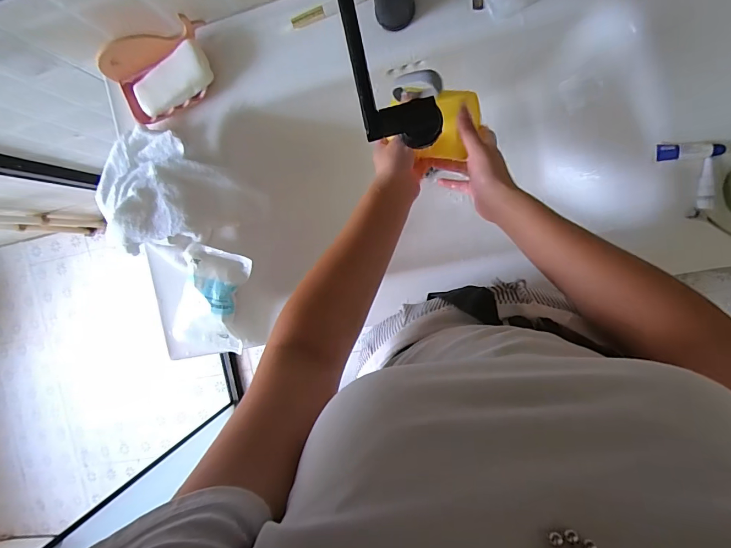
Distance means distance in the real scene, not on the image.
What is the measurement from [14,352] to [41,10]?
6.069ft

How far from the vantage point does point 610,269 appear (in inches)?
13.70

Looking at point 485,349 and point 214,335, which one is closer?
point 485,349

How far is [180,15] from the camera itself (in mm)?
510

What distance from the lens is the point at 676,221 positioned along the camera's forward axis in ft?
1.635

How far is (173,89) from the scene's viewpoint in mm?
549

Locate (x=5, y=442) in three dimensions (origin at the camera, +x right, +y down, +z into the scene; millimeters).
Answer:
(-1603, 748, 1754)

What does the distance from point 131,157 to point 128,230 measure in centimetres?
11.5

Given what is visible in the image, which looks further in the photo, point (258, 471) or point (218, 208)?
point (218, 208)

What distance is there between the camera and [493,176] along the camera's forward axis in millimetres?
437

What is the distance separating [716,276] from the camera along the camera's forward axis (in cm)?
123.7

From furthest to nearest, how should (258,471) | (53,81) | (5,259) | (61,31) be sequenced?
(5,259) → (53,81) → (61,31) → (258,471)

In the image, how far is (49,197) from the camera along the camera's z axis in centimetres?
122.0

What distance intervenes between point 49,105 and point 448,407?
858 mm

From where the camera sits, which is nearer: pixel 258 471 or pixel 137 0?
pixel 258 471

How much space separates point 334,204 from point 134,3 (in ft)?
1.261

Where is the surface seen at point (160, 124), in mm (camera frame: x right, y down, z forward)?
(-296, -217, 569)

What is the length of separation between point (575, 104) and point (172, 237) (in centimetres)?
61.1

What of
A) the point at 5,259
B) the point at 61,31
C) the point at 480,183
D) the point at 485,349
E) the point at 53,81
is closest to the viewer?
the point at 485,349

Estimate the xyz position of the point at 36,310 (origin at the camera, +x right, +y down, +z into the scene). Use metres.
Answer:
(-1.383, 0.152, 1.658)

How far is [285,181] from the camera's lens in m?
0.643

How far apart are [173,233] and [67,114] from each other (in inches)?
16.21

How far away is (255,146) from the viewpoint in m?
0.602
